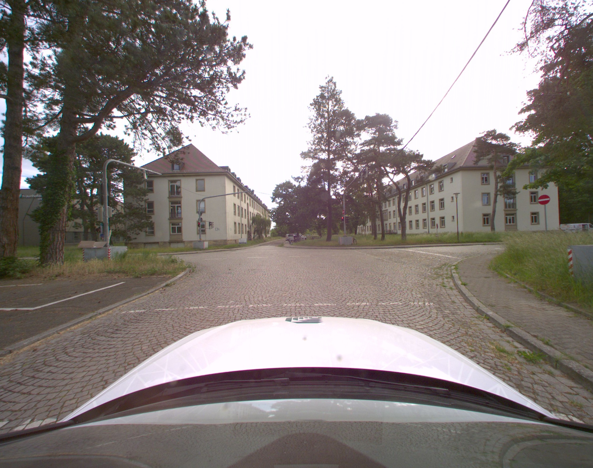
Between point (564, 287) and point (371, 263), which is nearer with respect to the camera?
point (564, 287)

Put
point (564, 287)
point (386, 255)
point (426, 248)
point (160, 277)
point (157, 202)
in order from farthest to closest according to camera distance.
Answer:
point (157, 202), point (426, 248), point (386, 255), point (160, 277), point (564, 287)

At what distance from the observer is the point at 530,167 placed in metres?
14.5

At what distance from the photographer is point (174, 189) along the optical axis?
36.5 metres

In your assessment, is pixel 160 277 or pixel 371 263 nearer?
pixel 160 277

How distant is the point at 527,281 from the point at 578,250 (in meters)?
1.45

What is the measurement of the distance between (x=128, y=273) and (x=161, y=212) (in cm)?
3235

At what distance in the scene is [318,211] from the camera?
3116cm

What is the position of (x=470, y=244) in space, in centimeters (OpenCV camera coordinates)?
(1705, 121, 2233)

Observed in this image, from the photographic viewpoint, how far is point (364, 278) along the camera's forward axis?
24.4 feet

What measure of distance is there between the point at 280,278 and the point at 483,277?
6.54 meters

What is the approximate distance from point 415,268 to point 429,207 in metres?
44.3

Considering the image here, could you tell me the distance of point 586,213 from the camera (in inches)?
2203

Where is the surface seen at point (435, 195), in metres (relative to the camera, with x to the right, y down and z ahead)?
(27.44, -7.56, 45.11)

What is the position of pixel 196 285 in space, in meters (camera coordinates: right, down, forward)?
(-3.30, 1.66, 7.04)

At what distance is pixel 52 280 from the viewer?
809 cm

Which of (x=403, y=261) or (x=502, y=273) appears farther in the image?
(x=403, y=261)

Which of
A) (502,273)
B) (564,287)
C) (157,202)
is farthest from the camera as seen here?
(157,202)

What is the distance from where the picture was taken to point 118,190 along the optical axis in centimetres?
3035

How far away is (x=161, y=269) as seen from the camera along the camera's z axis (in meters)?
8.97

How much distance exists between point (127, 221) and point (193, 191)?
9.95m

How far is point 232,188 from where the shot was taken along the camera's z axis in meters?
40.7

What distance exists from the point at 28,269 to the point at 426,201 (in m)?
55.5
